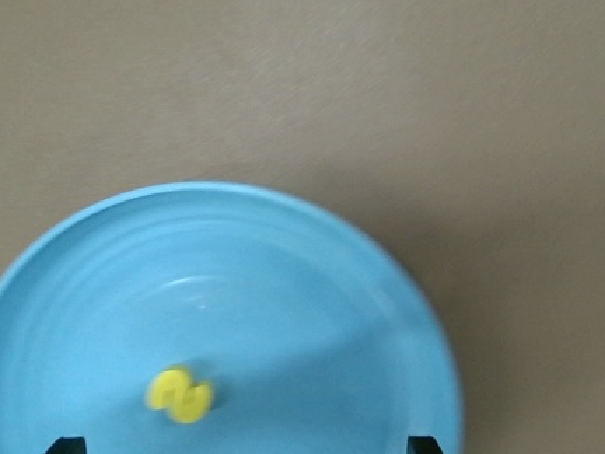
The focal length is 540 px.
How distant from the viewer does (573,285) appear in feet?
0.757

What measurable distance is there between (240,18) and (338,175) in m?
0.074

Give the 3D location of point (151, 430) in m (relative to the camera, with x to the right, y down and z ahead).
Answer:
(-0.065, 0.088, 0.228)

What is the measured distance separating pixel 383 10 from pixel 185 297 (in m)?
0.140

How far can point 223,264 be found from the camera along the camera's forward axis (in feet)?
0.723

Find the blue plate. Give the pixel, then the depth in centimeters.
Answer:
(293, 307), 22.3 centimeters

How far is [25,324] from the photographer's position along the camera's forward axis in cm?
21.5

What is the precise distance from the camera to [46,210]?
224 mm

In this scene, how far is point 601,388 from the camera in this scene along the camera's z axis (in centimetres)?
23.5

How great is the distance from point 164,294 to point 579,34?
0.197 metres

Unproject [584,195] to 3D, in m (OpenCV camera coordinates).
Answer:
(0.116, -0.013, 0.227)

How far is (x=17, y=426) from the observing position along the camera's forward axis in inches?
8.65

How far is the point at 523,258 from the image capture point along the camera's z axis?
0.229 m

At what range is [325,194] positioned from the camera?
22.5 cm

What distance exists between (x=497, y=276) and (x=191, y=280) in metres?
0.128
